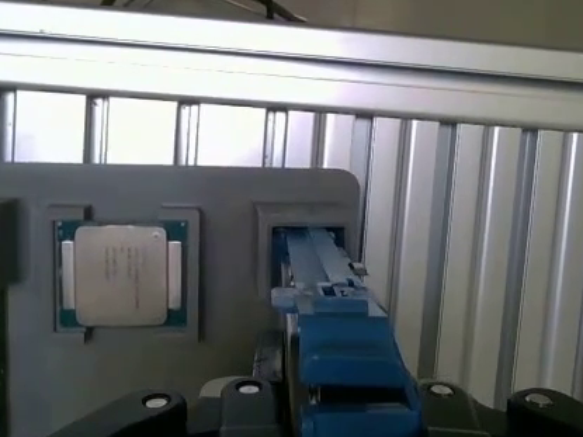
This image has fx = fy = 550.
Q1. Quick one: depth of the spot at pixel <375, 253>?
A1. 26.0 cm.

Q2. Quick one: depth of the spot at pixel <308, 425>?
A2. 9.4 cm.

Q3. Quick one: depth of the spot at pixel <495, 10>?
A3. 108.0 cm.

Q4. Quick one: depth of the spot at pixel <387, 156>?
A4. 25.4 cm.

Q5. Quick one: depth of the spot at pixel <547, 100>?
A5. 25.9 cm.

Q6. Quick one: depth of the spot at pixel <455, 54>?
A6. 25.0 cm.

